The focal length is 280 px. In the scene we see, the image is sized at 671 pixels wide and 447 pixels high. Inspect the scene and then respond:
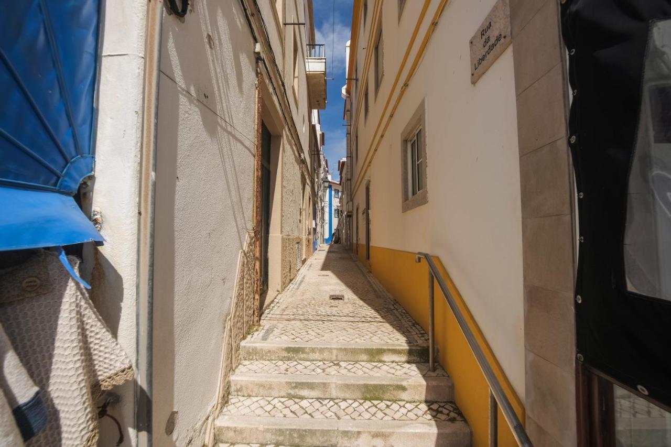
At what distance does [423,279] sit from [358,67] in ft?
30.0

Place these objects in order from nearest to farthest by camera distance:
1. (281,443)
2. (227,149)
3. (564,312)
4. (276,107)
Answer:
(564,312)
(281,443)
(227,149)
(276,107)

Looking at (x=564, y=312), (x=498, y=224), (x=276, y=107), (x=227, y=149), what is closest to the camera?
(x=564, y=312)

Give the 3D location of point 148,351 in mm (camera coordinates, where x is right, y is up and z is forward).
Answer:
(-928, -635, 1374)

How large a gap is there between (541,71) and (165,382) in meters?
2.59

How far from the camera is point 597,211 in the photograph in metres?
1.04

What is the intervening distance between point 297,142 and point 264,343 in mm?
5349

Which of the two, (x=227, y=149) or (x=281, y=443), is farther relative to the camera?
(x=227, y=149)

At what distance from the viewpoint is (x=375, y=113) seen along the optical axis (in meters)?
6.58

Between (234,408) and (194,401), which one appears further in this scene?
(234,408)

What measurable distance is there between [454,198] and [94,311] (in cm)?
252

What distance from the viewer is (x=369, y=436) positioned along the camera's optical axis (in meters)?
2.12

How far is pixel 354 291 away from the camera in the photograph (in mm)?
5578

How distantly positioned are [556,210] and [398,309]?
3130mm

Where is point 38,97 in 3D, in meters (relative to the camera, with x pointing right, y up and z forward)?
(-1.16, 0.49, 1.08)

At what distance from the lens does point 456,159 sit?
7.91 ft

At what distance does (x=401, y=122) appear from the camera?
4312 millimetres

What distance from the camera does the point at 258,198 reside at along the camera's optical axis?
337 cm

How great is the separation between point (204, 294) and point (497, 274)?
6.78ft

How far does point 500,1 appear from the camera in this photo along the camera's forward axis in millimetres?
1755

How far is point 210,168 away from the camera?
220 cm

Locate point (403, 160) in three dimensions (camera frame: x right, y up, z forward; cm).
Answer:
(106, 98, 427)

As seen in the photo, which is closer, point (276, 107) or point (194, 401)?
point (194, 401)
